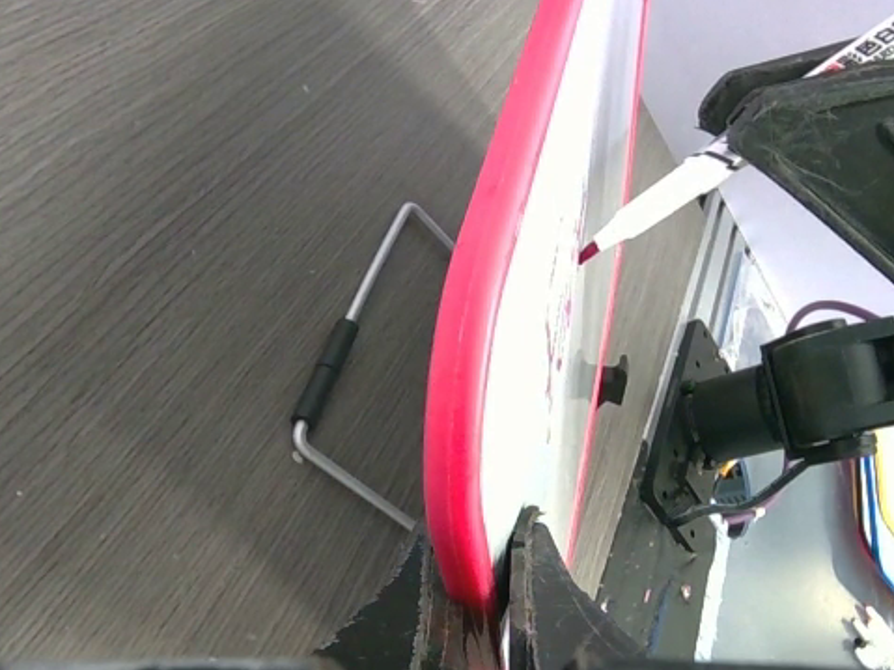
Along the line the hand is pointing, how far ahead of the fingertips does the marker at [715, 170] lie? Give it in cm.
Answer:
8.8 cm
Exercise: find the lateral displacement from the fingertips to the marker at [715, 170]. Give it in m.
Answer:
right by 0.059 m
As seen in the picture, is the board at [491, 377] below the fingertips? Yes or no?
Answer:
no
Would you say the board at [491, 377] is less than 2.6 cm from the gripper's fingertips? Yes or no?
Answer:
no
